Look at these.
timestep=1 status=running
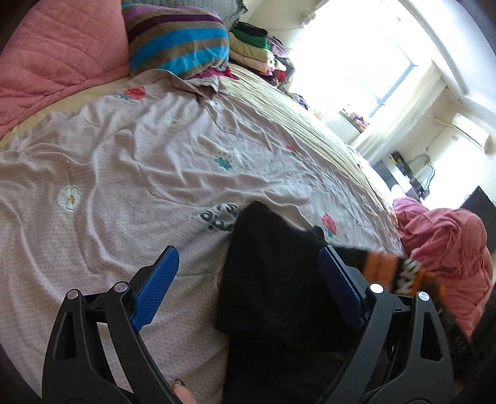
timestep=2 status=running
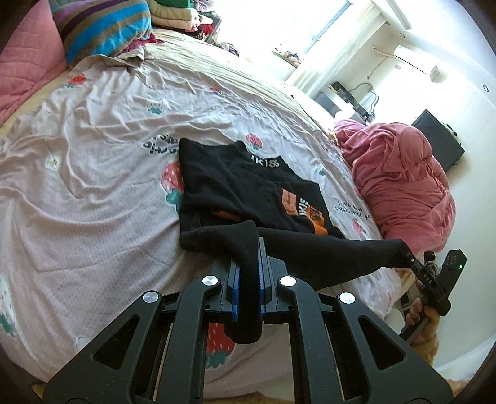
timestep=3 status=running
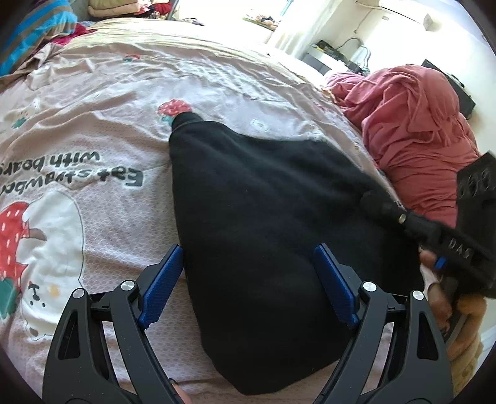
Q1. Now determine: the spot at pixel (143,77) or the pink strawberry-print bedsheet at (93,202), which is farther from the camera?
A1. the spot at pixel (143,77)

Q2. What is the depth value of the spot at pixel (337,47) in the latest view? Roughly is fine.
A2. ~2102 mm

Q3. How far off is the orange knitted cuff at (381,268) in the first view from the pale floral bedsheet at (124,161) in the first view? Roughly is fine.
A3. ~349 mm

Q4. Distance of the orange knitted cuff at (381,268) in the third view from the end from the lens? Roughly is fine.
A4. ~166 mm

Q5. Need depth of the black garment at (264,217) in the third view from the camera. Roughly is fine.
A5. ~135 mm

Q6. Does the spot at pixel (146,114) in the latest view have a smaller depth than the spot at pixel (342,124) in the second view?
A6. yes

